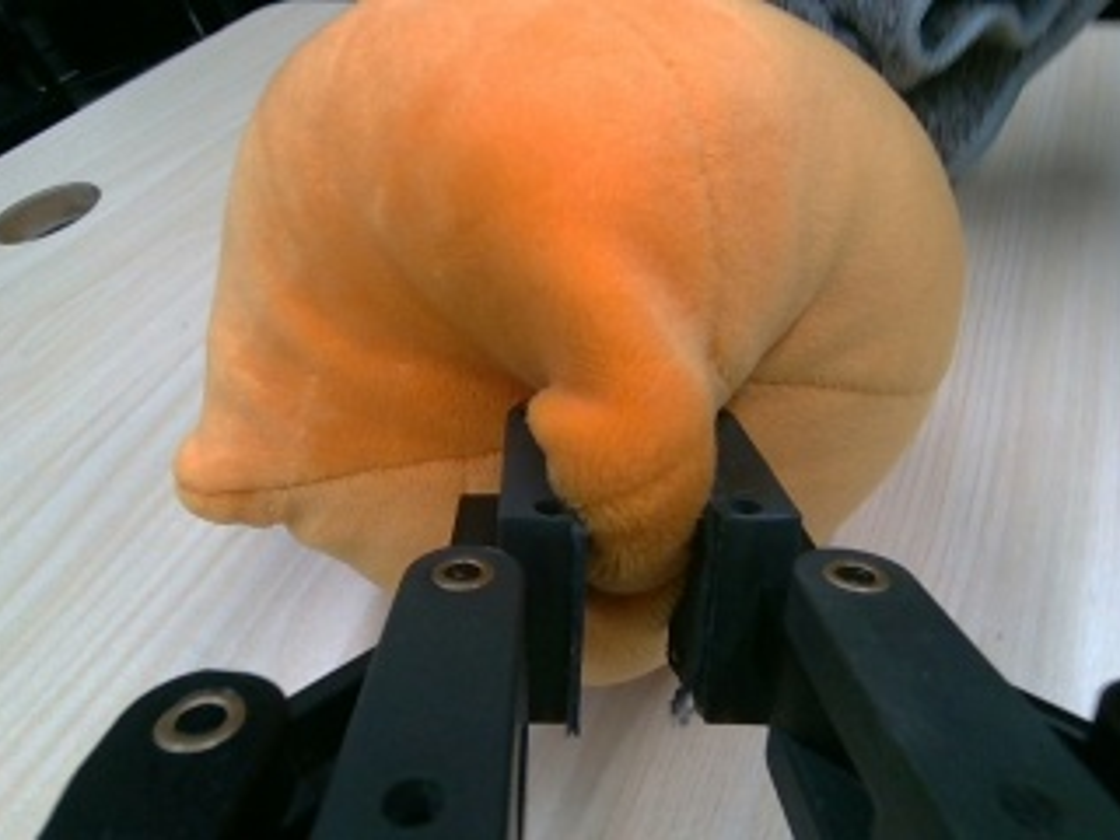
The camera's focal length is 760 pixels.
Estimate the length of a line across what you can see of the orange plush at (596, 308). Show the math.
Real size ~ 9.8 cm
Edge pixels: (240, 156), (903, 440)
Size in the image = sqrt((903 - 240)**2 + (440 - 156)**2) = 721 px
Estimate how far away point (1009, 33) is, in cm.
19.1
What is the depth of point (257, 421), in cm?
10.4
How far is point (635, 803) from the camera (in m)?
0.138
